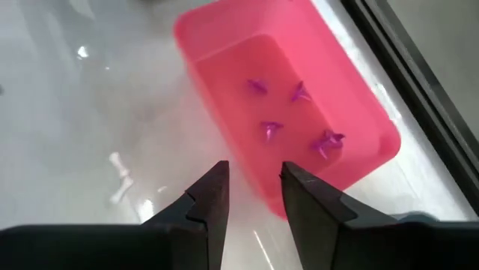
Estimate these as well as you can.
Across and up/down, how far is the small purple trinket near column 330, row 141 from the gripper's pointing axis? Aligning the claw with the small purple trinket near column 330, row 141 in gripper coordinates takes 8.5 cm to the right and 4.1 cm down.
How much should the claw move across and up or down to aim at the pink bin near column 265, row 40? Depth aside, aligning with the pink bin needs a move of 1.9 cm to the right and 5.8 cm up.
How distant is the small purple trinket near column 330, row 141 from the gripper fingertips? From the end effector fingertips to the small purple trinket near column 330, row 141 it is 16.8 cm.
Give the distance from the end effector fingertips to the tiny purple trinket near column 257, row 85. Right now, the tiny purple trinket near column 257, row 85 is 16.2 cm from the gripper tips.
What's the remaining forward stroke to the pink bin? Ignoring sideways offset, the pink bin is ahead of the fingertips along the gripper's axis by 19.7 cm.
